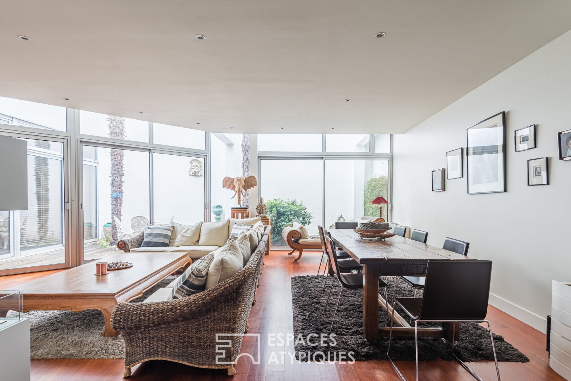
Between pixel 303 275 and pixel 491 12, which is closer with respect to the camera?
pixel 491 12

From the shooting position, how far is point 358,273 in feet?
9.60

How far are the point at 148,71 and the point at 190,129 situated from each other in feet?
11.3

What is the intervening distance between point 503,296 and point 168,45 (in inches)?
167

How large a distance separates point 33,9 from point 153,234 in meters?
3.44

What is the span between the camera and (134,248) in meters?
4.62

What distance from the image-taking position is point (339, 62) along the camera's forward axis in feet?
9.40

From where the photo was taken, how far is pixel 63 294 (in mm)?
2391

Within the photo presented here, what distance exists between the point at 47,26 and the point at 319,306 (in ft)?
11.5

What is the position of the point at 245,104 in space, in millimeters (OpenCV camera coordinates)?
(-591, -1258, 4223)

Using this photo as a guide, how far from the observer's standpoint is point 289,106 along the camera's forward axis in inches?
168

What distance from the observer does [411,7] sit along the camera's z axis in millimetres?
2023

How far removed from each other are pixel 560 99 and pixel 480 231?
5.37 feet

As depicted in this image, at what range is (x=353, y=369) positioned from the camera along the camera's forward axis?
79.7 inches

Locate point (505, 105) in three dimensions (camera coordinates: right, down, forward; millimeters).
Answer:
(2363, -914, 3092)

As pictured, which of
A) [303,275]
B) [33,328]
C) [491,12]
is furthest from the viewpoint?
[303,275]

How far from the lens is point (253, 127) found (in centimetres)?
552

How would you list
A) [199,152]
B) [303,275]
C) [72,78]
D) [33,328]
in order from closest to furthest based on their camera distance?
[33,328], [72,78], [303,275], [199,152]

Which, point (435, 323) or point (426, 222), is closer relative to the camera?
point (435, 323)

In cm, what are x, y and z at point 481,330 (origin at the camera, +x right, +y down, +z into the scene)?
(178, 127, 261)

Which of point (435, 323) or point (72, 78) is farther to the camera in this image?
point (72, 78)

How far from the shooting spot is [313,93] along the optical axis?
12.3ft

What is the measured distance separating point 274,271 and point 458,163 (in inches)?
125
